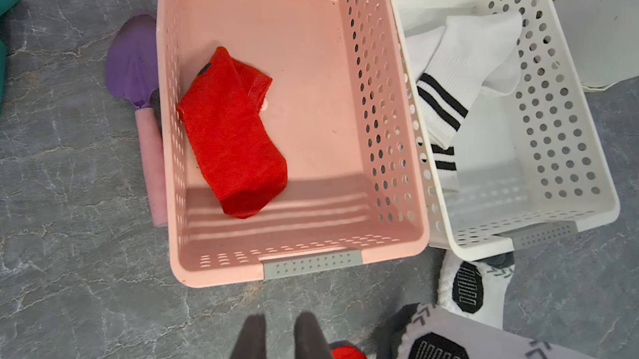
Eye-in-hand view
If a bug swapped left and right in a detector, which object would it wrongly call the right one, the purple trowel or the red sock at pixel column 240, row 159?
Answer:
the purple trowel
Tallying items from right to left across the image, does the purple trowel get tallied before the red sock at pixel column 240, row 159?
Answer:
no
